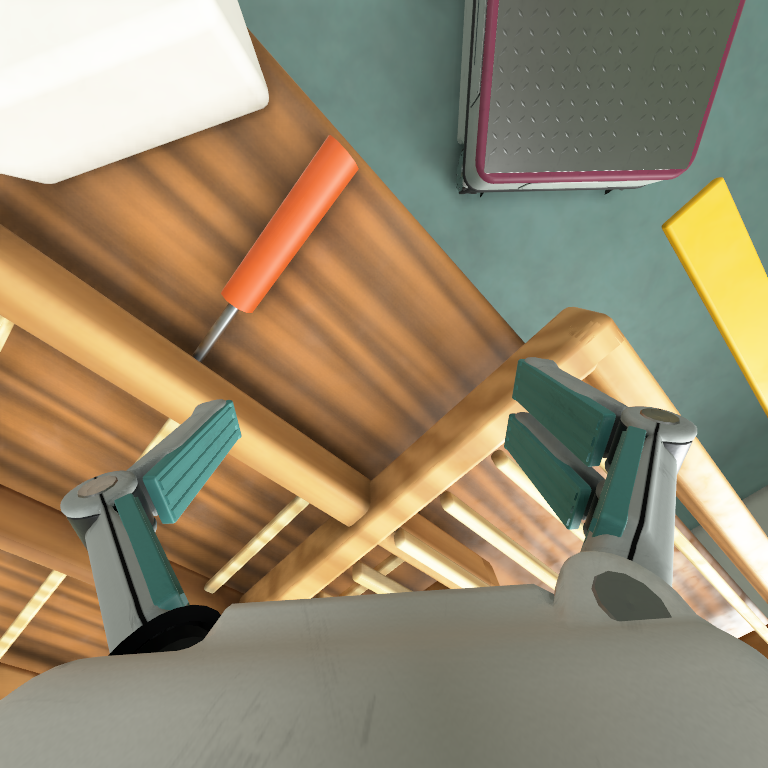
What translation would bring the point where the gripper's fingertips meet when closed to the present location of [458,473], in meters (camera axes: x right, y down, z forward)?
(0.068, 0.065, 0.124)

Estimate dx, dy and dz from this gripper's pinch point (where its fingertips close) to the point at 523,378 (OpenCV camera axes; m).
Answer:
(0.060, -0.014, -0.010)

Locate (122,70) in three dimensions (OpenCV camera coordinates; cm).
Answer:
(-12.5, -15.0, 14.0)

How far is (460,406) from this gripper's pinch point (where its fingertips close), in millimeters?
159

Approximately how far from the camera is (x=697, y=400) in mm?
1262

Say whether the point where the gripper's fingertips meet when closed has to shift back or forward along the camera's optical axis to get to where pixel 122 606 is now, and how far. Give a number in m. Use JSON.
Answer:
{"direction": "back", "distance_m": 0.077}

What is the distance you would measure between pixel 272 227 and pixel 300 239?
21 millimetres

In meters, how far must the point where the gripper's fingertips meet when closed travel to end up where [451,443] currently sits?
0.137

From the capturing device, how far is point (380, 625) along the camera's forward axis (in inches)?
1.41

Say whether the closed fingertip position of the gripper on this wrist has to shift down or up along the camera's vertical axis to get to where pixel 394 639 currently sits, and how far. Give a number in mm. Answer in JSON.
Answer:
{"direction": "down", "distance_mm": 17}

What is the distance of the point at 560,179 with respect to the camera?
0.707 meters

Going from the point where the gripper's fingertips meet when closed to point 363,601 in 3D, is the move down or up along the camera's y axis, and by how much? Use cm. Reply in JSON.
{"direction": "down", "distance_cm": 1.7}

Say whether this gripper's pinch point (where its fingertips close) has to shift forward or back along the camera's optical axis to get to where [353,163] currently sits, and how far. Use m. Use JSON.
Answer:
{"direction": "forward", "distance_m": 0.077}

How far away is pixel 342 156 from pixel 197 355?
0.197 metres

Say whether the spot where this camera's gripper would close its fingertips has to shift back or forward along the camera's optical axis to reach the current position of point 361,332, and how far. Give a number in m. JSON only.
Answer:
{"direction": "forward", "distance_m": 0.147}

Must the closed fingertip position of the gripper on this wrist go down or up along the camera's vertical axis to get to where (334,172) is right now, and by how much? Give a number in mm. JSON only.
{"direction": "up", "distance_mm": 160}

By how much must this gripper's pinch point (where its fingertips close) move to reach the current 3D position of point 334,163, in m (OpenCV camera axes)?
(-0.031, -0.164, 0.072)

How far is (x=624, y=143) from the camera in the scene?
0.683 meters

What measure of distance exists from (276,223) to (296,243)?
1.8 cm

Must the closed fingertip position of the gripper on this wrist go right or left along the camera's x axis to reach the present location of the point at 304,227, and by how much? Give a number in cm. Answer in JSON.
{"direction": "left", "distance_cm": 5.6}
